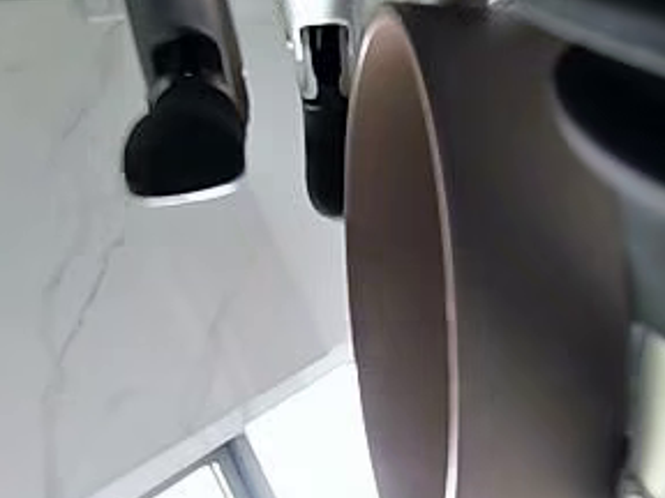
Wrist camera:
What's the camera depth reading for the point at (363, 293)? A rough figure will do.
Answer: 17 cm
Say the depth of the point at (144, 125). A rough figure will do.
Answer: 13 cm
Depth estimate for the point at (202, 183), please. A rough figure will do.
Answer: 13 cm
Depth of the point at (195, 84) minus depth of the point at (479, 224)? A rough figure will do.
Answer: 5 cm
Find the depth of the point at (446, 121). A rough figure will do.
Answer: 9 cm
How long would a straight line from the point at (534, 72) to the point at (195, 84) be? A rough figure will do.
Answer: 6 cm
